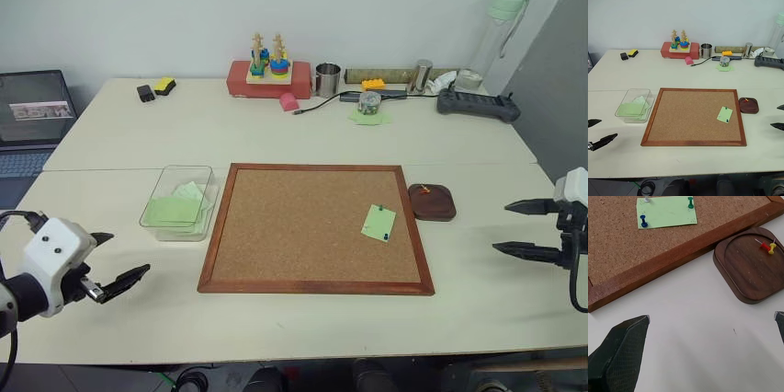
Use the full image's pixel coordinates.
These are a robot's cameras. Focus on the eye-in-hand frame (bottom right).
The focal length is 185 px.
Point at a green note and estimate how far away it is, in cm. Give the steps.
Pixel: (667, 212)
Edge pixels: (637, 213), (695, 210)
Size in pixels = √((695 - 637)² + (213 - 210)²) = 58 px
True size ≈ 7.4 cm
Distance = focal length × true size / size in pixels = 185 × 7.4 / 58 = 23.6 cm
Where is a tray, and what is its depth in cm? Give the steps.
Pixel: (757, 272)
Edge pixels: (736, 235), (775, 293)
Size in pixels = √((775 - 736)² + (293 - 235)²) = 70 px
True size ≈ 8.8 cm
Distance = focal length × true size / size in pixels = 185 × 8.8 / 70 = 23.3 cm
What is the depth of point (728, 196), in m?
0.257
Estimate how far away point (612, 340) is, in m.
0.069
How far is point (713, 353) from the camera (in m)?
0.186
